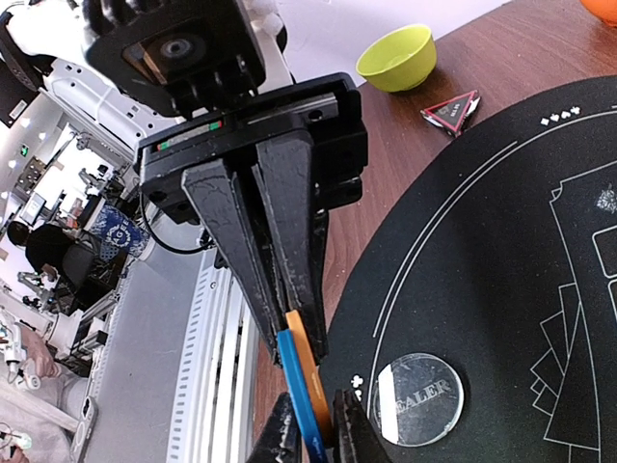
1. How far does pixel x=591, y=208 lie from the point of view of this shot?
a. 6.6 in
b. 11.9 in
a
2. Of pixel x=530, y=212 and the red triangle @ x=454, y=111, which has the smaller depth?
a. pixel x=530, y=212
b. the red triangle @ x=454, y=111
a
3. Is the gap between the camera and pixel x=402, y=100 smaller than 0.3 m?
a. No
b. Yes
a
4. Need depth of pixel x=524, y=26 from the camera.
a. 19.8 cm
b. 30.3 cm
b
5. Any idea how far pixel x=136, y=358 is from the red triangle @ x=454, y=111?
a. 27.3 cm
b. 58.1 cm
b
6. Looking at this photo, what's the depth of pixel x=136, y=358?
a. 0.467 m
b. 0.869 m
a
